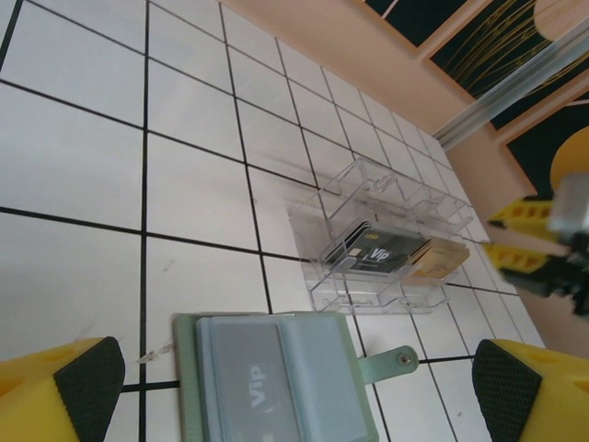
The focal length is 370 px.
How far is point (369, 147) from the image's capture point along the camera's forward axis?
0.58 metres

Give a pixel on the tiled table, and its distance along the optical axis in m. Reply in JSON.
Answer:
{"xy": [83, 147], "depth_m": 0.256}

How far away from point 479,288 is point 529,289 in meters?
0.29

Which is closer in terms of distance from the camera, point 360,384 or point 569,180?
point 569,180

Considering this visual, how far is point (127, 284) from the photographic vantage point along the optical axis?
22.6cm

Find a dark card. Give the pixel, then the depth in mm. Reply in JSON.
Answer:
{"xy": [373, 253], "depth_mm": 326}

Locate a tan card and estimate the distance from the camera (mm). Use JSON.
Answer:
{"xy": [437, 261], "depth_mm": 383}

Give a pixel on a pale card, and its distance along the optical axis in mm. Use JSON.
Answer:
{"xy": [244, 382], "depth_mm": 231}

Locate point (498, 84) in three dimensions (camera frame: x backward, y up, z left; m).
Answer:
(-0.808, 0.311, -0.461)

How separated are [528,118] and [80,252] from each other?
888 millimetres

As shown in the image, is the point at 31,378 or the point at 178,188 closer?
the point at 31,378

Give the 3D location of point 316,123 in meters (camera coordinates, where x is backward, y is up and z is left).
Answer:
(-0.503, 0.137, -0.032)

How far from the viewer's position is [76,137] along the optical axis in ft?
0.84

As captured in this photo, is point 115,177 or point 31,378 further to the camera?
point 115,177

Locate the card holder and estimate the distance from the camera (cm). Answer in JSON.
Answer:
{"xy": [276, 378], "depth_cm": 24.8}

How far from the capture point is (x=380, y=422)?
30.0 centimetres

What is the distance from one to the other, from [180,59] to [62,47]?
11.9 cm

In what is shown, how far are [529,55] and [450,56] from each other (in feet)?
0.62

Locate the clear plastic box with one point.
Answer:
(386, 239)

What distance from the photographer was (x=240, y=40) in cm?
48.9

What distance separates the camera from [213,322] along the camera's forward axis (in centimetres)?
23.9

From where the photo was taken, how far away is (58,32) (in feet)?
0.97

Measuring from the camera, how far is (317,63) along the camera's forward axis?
626mm
